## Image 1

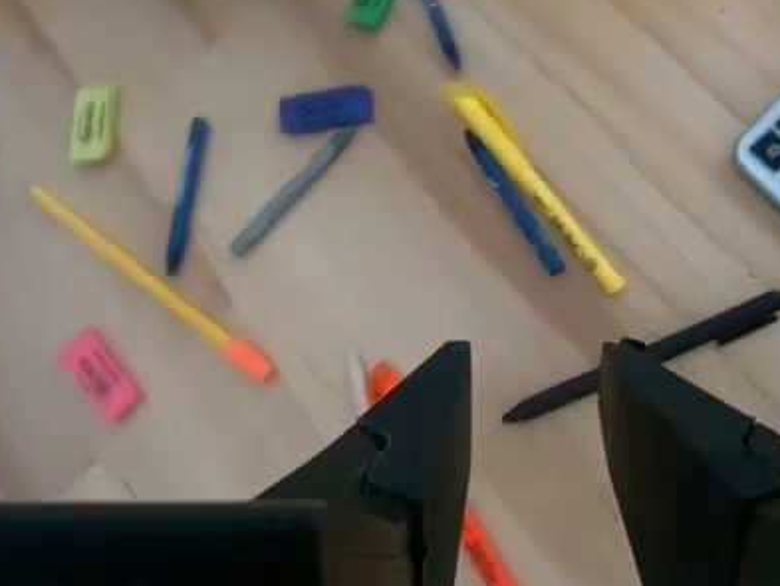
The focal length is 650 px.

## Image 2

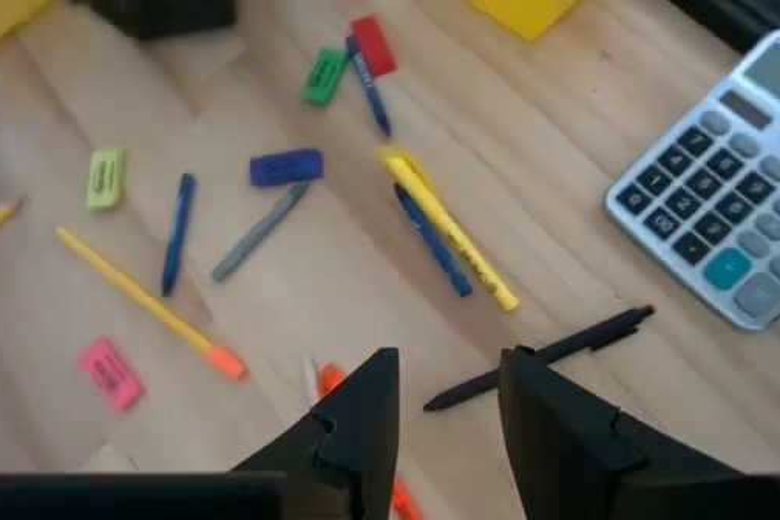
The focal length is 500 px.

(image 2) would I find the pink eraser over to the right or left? Left
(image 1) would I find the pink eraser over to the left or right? Left
